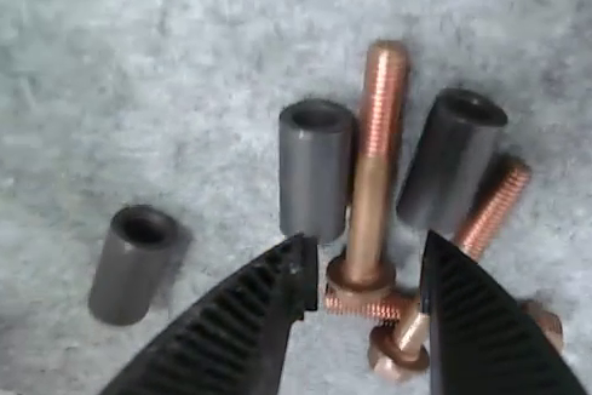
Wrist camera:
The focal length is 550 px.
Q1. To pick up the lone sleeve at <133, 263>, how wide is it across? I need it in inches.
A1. My estimate is 0.7 inches.

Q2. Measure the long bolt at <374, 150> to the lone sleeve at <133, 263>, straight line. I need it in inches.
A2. Around 2.7 inches.

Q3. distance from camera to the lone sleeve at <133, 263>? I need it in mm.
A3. Roughly 144 millimeters.

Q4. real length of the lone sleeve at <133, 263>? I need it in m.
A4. 0.036 meters.

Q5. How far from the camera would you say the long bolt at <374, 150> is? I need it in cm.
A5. About 13.4 centimeters.

